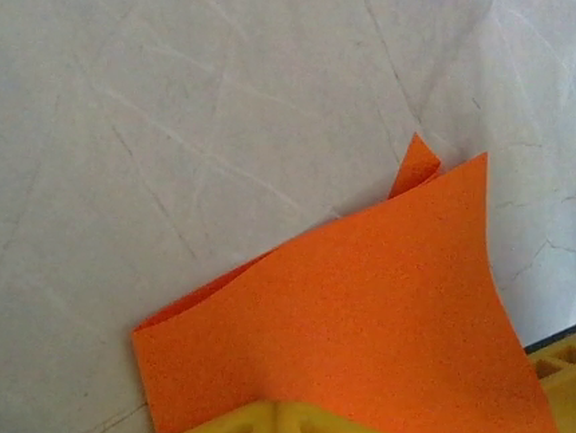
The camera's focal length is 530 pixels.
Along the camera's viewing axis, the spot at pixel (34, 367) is 6.2cm out.
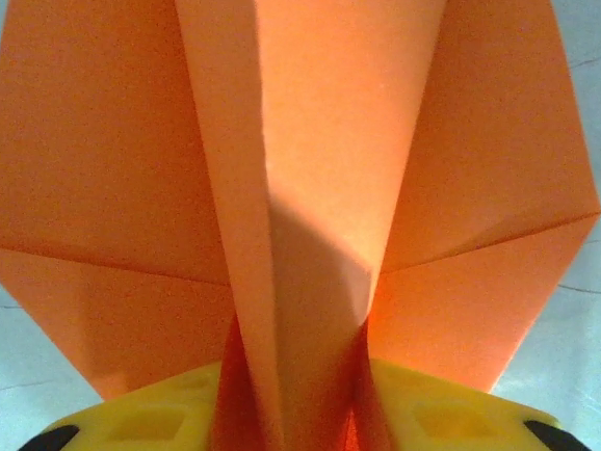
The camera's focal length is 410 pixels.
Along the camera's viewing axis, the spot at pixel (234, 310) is 8.9cm out.
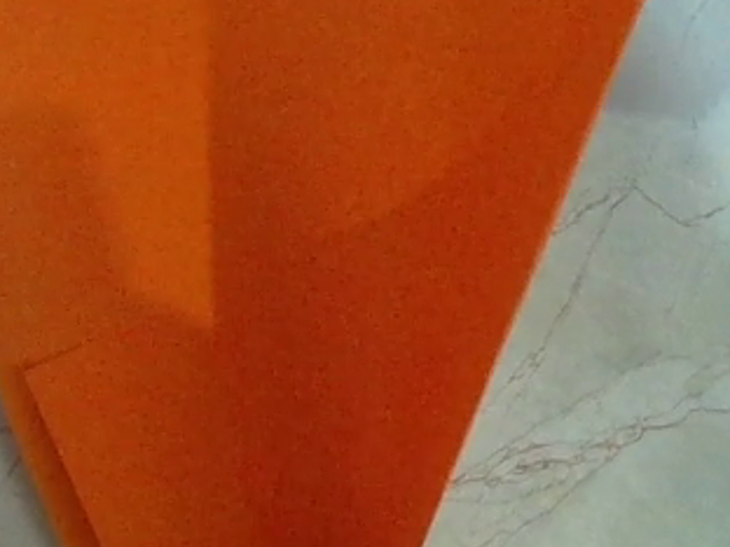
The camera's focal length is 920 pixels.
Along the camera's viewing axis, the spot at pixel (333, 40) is 9.5cm out.
